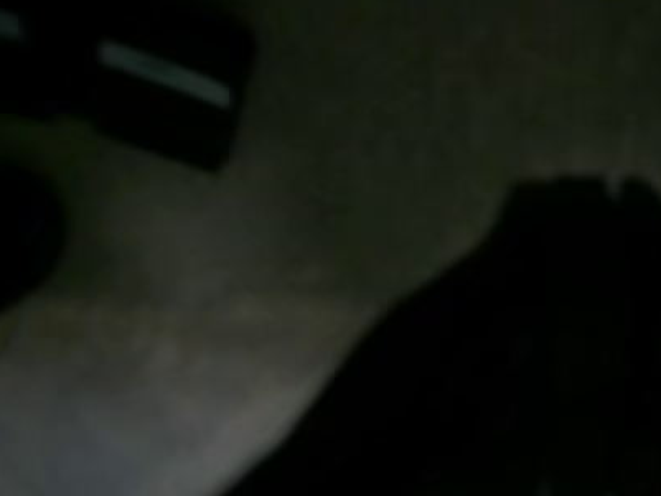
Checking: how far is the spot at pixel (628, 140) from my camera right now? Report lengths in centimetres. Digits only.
54
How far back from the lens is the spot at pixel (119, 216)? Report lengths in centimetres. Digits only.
68
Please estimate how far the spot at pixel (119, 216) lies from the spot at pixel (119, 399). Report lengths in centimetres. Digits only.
18
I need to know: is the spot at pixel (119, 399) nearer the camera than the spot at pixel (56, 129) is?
nope
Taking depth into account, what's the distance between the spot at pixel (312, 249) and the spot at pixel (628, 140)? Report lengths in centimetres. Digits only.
23
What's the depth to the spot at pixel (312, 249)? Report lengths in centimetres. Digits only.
65
